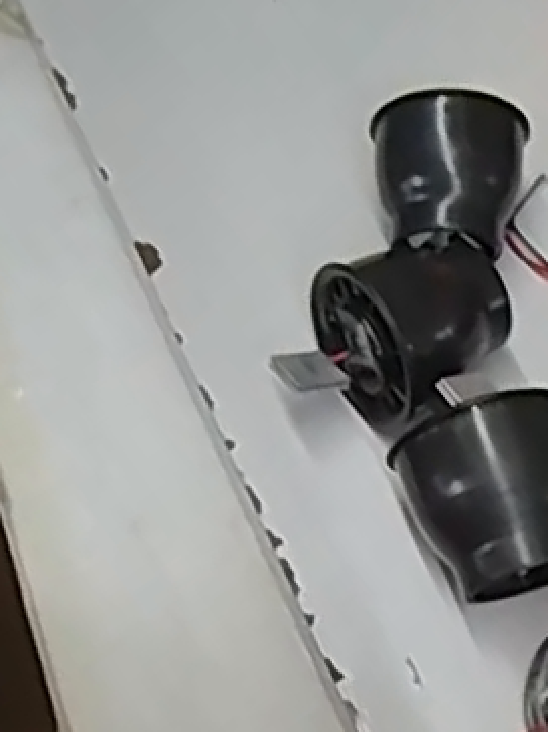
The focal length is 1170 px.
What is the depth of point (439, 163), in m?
0.403
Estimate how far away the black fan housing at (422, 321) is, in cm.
40.2
